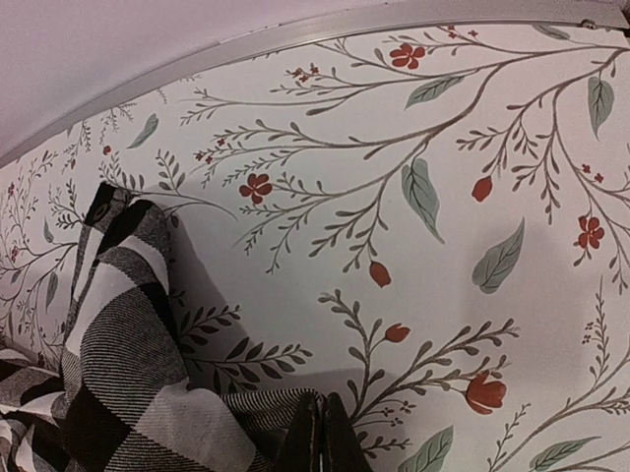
[request] What distance separates the point at 377,181 from the camera? In centimeters, please. A rough figure will do.
[reply] ~13cm
[request] Report the depth value at the point at 83,447. In centimeters, please. A rough figure will do.
[reply] ~7cm
[request] In terms of distance from the camera, by what margin does the point at 280,140 exceed the point at 584,250? In centimeters, please. A rough figure will do.
[reply] ~5cm
[request] What's farther from the viewpoint: the point at 462,204 or the point at 122,441?
[reply] the point at 462,204
[request] What's the depth to the point at 92,322? In centimeters, please. A rough figure will do.
[reply] ~9cm
[request] What's the length of the vector from the point at 280,140 to the point at 377,181? In centimeters, please. A rough figure will do.
[reply] ~5cm
